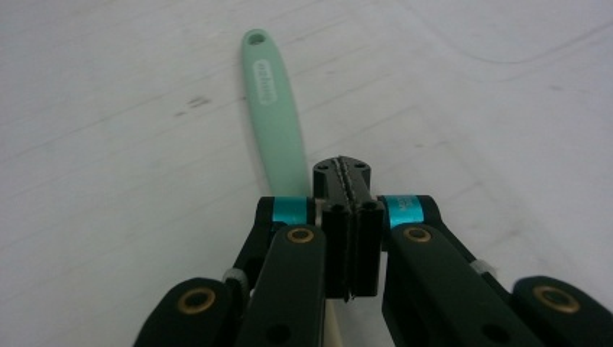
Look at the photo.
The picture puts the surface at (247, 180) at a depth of 115 millimeters.
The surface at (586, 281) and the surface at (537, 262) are 13 millimeters apart.
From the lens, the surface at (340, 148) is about 117 millimeters away.
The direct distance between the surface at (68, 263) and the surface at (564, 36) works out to 215 millimeters.
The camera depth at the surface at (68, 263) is 109 millimeters.
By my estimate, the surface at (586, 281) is 91 millimeters from the camera.
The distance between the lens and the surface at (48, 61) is 152 millimeters.
